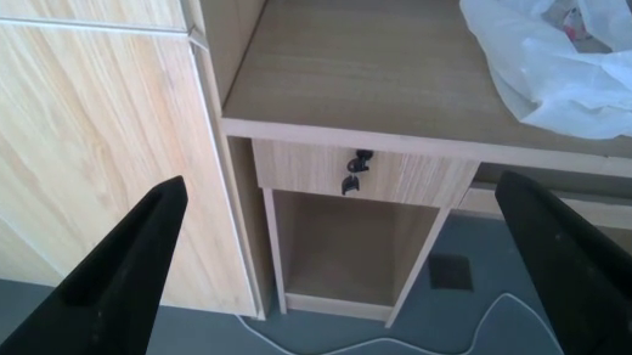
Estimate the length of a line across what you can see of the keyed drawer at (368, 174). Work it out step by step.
Physical span ≈ 27.3 cm
Edges: (257, 164), (469, 184)
Span in pixels = √((469 − 257)² + (184 − 164)²) = 213 px
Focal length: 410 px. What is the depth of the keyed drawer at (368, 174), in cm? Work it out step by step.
Depth = focal length × physical span ÷ span in pixels = 410 × 27.3 ÷ 213 = 52.5 cm
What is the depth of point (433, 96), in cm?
48.6
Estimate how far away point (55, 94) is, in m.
0.442
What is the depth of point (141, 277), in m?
0.098
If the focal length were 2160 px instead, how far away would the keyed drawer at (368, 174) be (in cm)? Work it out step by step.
Depth = focal length × physical span ÷ span in pixels = 2160 × 27.3 ÷ 213 = 276.8 cm
